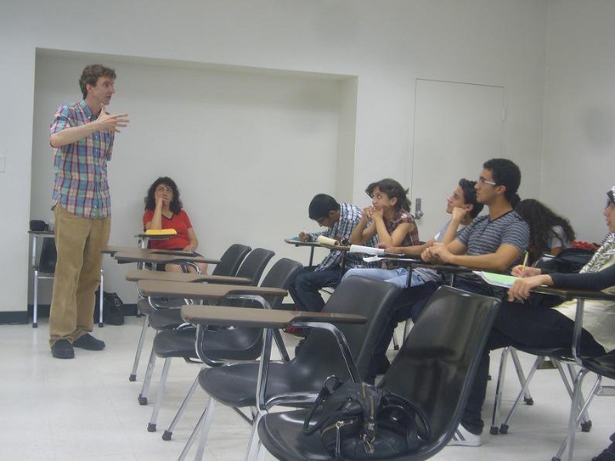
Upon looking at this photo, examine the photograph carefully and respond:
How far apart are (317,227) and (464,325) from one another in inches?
187

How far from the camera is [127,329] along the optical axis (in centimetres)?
546

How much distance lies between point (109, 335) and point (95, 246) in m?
0.95

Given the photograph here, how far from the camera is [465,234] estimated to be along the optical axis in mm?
3687

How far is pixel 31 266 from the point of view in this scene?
5760mm

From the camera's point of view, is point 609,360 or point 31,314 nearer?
point 609,360

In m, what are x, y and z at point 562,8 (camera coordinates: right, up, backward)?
(2.38, 2.07, -6.54)

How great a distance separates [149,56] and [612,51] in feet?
12.5

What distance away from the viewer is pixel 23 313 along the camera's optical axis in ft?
18.2

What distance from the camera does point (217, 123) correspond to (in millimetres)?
6325

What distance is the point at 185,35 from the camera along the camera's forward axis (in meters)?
5.87

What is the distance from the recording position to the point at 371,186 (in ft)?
15.4

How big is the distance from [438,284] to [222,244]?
288 cm

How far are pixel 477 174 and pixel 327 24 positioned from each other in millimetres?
1973

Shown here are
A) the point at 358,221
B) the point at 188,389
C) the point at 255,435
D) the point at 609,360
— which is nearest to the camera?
the point at 255,435

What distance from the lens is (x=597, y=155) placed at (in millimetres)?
5980

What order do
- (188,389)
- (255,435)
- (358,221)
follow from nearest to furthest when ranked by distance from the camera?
(255,435) < (188,389) < (358,221)

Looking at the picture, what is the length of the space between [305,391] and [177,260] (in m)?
1.55

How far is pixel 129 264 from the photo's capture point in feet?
20.6

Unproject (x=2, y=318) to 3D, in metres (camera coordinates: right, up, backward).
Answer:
(-2.39, -0.69, -5.52)

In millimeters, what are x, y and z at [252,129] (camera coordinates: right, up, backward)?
(-499, 921, -6407)

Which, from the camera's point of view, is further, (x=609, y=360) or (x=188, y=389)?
(x=188, y=389)

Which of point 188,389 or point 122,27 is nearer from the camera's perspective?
point 188,389
